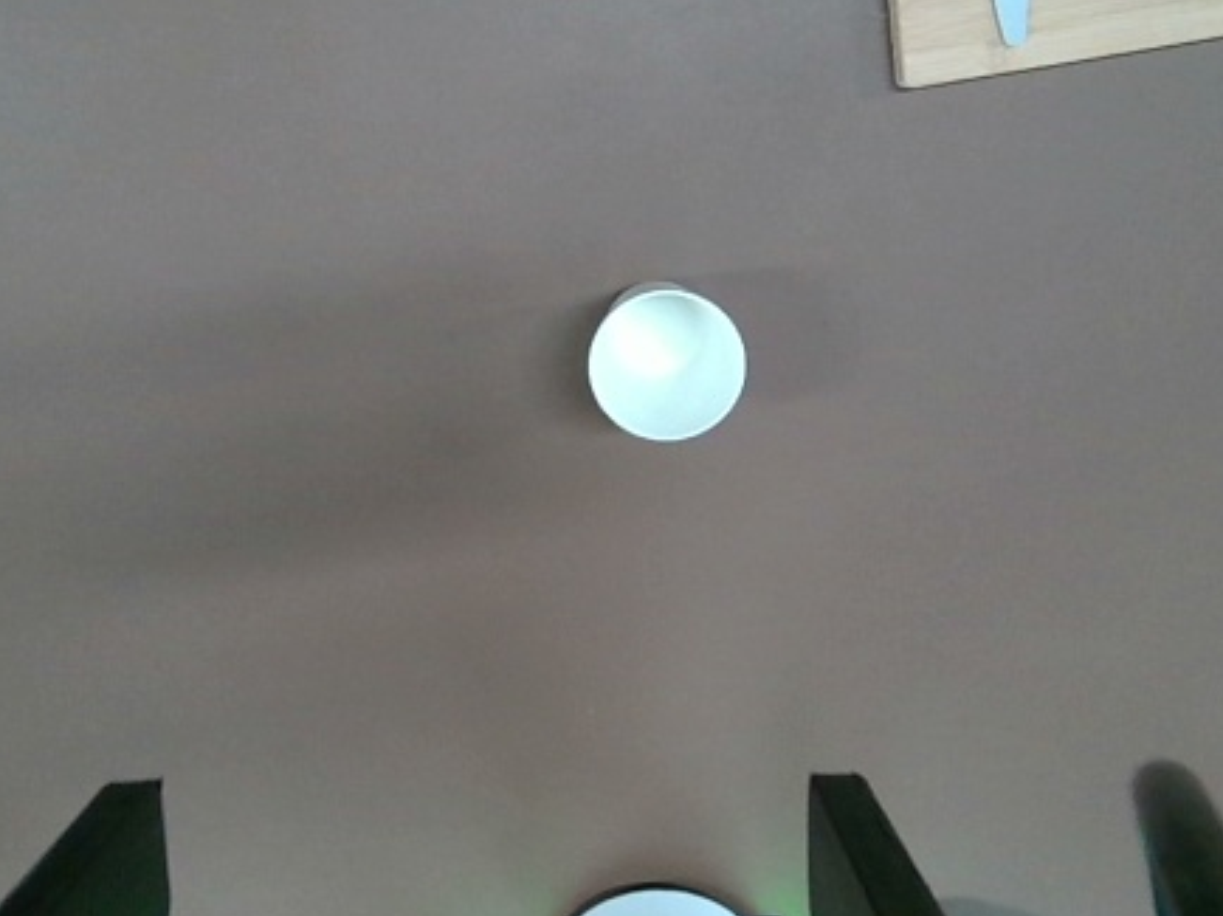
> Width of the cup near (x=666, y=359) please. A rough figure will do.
8 cm
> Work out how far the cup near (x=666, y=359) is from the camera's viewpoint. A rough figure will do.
56 cm
